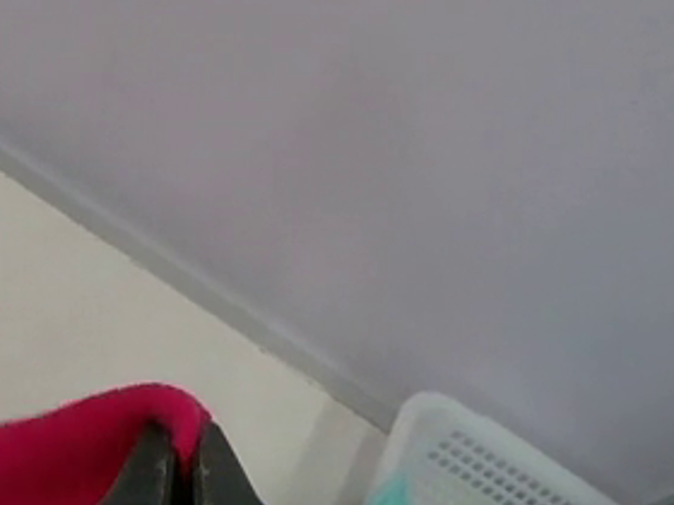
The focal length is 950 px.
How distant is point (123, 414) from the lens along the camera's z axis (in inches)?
5.67

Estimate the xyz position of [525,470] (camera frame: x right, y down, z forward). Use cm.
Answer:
(14.0, 16.4, 72.3)

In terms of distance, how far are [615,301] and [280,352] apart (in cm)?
26.6

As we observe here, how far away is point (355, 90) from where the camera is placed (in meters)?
0.642

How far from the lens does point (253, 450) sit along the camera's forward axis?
0.723m

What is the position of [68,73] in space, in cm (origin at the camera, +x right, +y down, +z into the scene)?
(-20.4, -13.6, 70.6)

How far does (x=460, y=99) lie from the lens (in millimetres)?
623

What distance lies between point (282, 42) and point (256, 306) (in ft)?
0.821

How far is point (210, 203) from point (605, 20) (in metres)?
0.320

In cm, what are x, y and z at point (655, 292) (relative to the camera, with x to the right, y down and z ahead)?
(21.2, 2.8, 67.2)

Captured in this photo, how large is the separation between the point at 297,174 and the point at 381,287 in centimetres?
11.5

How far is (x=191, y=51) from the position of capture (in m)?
0.662

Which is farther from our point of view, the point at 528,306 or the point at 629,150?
the point at 528,306

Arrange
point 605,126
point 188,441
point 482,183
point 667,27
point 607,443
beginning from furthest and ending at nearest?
point 607,443 > point 482,183 > point 605,126 > point 667,27 > point 188,441

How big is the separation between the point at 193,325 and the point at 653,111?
0.375m

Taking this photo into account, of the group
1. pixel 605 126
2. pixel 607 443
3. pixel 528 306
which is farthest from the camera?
pixel 607 443

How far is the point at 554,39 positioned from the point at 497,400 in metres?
0.319

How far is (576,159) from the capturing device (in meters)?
0.626

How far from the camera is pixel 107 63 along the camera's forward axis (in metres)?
0.690

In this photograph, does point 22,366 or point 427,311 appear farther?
point 427,311

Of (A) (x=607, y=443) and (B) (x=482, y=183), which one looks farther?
(A) (x=607, y=443)

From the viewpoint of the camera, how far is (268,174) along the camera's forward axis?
27.97 inches

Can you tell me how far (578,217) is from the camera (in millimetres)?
652
